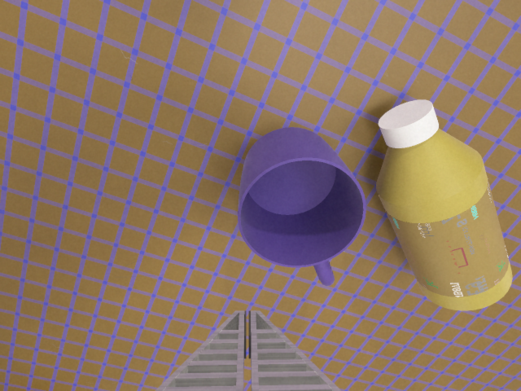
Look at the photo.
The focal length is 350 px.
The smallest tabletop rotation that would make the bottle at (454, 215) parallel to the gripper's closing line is 60°.
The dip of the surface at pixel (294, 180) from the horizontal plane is 0°.
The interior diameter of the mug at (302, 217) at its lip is 0.07 m.
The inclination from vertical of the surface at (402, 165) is 34°.
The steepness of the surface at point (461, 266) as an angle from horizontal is 12°.
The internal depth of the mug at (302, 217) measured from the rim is 0.05 m.
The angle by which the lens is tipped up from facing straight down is 29°.
